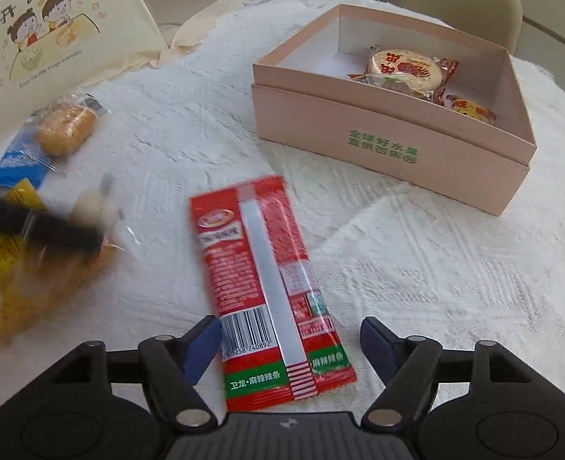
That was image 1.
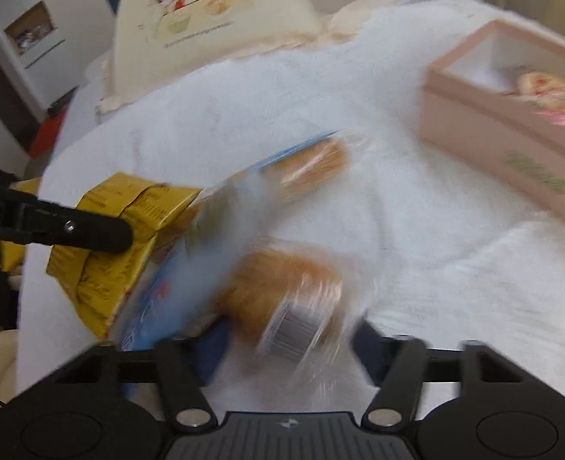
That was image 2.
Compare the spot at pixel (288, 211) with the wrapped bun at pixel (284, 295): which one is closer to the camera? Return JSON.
{"result": "wrapped bun at pixel (284, 295)"}

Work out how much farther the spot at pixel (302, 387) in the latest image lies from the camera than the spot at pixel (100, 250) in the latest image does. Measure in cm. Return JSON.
{"result_cm": 2.1}

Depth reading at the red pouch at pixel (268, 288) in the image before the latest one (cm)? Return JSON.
{"result_cm": 17.3}

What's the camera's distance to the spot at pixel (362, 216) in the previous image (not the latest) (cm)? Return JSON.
{"result_cm": 20.1}

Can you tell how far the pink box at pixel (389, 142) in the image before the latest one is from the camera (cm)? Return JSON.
{"result_cm": 19.7}

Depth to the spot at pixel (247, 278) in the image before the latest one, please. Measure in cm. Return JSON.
{"result_cm": 17.7}

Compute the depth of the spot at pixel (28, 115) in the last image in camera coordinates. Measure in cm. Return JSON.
{"result_cm": 220.3}

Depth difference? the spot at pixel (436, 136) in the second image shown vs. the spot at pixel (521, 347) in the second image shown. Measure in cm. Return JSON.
{"result_cm": 8.9}

